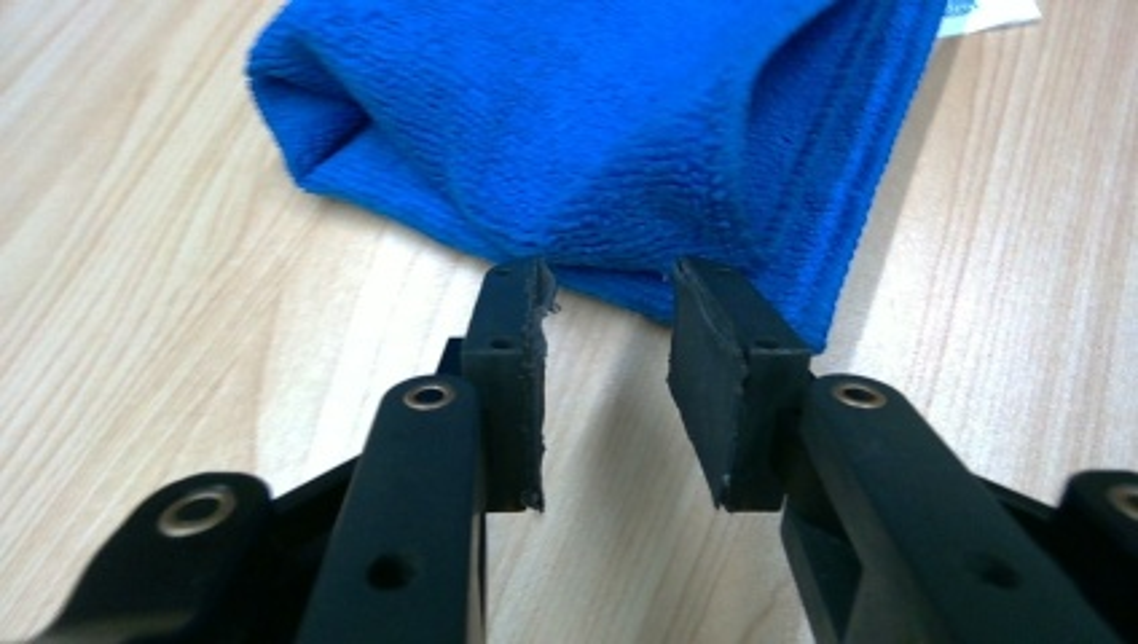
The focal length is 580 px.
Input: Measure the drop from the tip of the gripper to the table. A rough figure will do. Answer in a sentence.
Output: I'd estimate 18 mm.
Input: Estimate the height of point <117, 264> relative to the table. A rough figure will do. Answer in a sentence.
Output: It's 0 mm up.
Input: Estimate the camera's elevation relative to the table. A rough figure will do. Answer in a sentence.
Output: The camera is at 123 mm.
